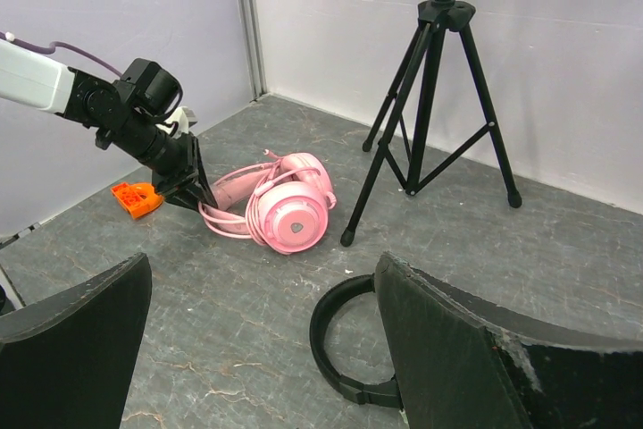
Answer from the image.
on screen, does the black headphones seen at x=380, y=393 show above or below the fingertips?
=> below
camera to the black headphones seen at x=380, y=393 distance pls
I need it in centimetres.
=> 38 cm
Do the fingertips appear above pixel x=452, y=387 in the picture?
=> yes
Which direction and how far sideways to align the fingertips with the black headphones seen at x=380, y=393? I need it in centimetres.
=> right by 11 cm
